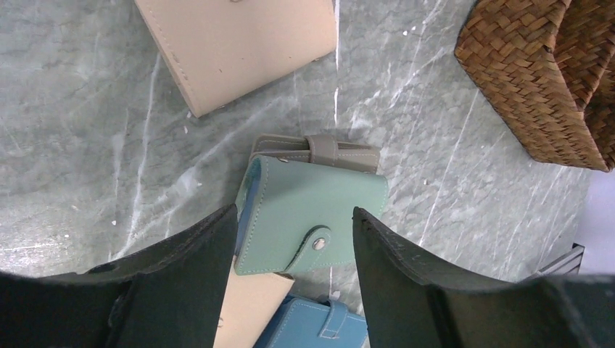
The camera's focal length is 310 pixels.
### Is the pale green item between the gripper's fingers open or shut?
It is folded shut, with its strap snapped down.

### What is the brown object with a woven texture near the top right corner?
A woven basket

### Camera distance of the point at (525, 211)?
46 centimetres

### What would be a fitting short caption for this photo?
Gripper over small wallets

